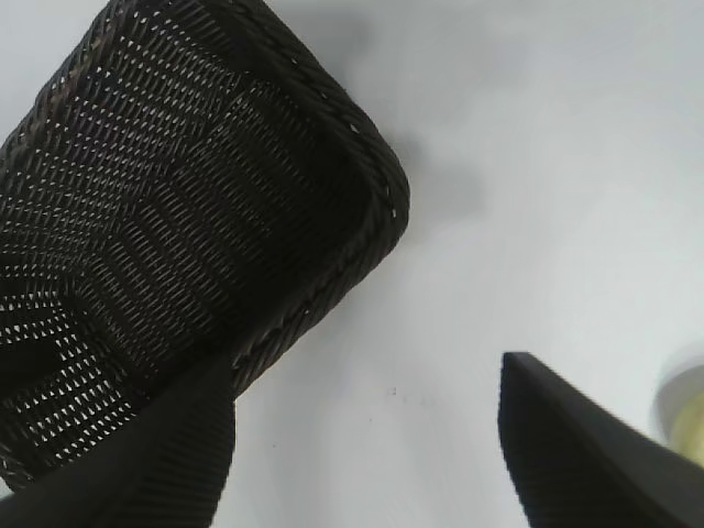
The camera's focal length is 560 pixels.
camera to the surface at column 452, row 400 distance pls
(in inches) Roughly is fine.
Around 13 in

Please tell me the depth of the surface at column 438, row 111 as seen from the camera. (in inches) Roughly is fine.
Around 13 in

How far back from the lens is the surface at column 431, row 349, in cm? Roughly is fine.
Around 33 cm

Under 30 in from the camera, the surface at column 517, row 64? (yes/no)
Yes

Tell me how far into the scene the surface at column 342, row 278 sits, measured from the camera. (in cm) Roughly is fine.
Around 25 cm

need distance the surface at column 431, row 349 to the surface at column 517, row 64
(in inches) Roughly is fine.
Around 7 in

